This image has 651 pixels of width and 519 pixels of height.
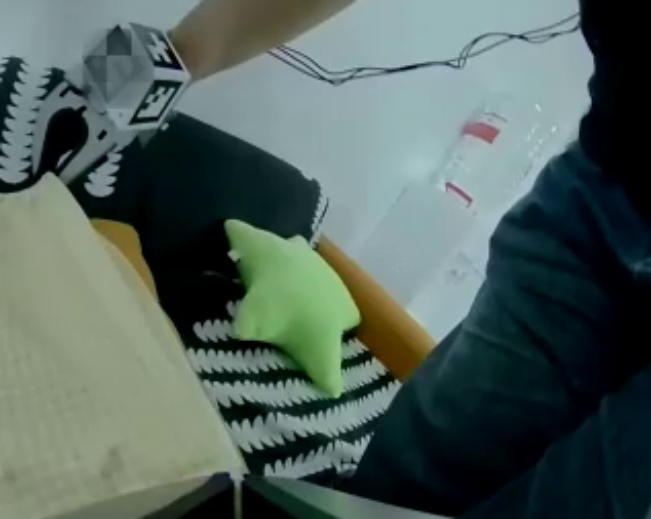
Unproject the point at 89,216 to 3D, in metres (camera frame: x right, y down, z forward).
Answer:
(-0.358, -0.083, 0.397)

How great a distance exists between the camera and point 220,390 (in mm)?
365

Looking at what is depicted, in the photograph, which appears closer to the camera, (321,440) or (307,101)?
(321,440)

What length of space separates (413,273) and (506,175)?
19.16 inches

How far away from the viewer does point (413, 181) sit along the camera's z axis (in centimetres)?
105.7

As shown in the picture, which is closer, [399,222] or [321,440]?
[321,440]

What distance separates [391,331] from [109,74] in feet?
2.040

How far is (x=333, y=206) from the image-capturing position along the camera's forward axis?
88.3cm

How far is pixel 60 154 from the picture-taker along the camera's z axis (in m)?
0.258

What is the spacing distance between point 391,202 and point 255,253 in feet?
2.033

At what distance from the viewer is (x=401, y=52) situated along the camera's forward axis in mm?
744

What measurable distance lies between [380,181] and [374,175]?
39 mm

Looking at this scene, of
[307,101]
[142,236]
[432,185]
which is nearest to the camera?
[142,236]

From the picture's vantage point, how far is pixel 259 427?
13.91 inches

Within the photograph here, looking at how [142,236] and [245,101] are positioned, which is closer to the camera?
[142,236]

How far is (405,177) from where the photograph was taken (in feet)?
3.327

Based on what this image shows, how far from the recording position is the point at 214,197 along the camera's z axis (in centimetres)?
56.0

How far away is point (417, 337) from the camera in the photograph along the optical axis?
2.097 feet

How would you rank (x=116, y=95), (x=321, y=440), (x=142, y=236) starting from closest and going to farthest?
(x=116, y=95) < (x=321, y=440) < (x=142, y=236)

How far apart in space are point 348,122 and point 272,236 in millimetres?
373

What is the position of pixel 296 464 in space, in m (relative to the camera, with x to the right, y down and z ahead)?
(-0.024, 0.258, 0.342)

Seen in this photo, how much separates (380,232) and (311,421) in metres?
0.834

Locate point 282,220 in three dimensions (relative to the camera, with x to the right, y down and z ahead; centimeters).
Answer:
(-9.4, -8.9, 70.4)
